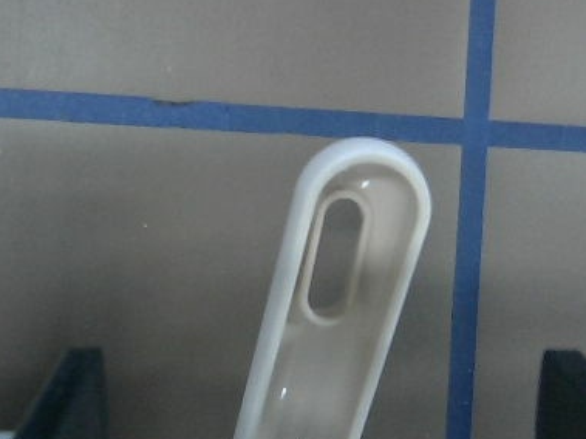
Input: Give me the range from the camera to the spot at (455, 333). Report lengths in mm.
Output: about 266 millimeters
Input: Give me the range from the camera to the spot at (272, 167). Report lengths in mm.
Output: about 253 millimeters
Input: Give me the range from the camera to the spot at (101, 323). Report lengths in mm.
Output: about 245 millimeters
Input: Give me the range from the camera to the spot at (127, 67). Report lengths in mm.
Output: about 244 millimeters
Input: Give me the range from the camera to the spot at (316, 135). Report lengths in mm.
Output: about 255 millimeters
Input: Give me the range from the camera to the spot at (282, 371). Report lengths in mm.
Output: about 255 millimeters
Input: What's the camera's distance to the spot at (541, 305) in mm?
Output: about 271 millimeters
Input: Estimate, in the real 3D scene, the distance from the spot at (316, 135) to the spot at (127, 67). Report lengths in mm.
Output: about 70 millimeters
